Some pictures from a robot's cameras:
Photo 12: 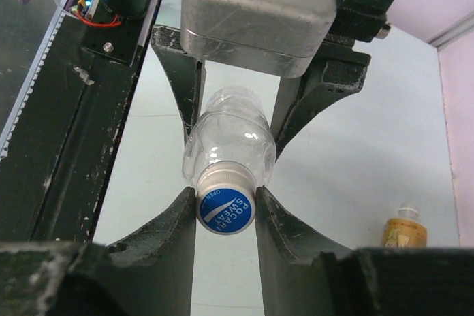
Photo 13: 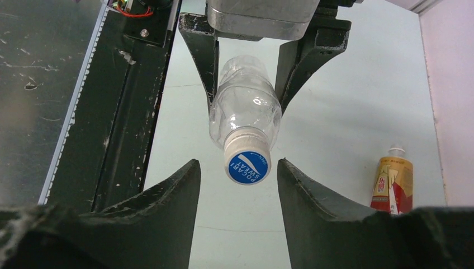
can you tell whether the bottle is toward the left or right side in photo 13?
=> Right.
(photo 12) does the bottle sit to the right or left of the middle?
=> Right.
